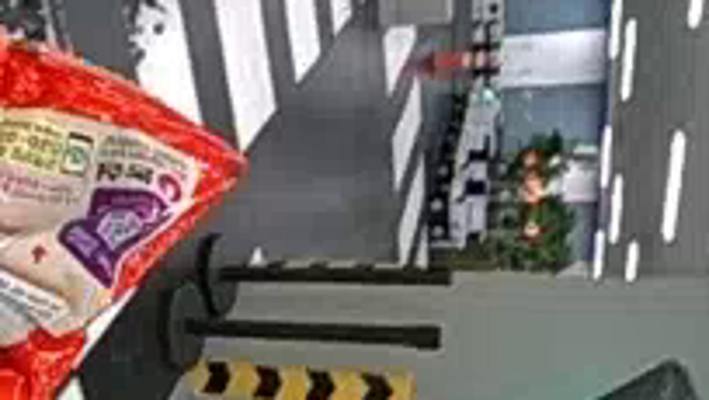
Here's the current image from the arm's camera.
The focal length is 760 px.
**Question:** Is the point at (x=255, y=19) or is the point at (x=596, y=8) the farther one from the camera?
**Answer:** the point at (x=596, y=8)

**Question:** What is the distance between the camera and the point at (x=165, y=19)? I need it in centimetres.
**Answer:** 249 cm

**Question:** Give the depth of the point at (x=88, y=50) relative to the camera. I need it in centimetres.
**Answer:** 202 cm

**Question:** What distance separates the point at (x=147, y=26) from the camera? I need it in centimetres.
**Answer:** 236 cm

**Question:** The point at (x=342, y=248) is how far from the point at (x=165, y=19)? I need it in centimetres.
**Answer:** 285 cm

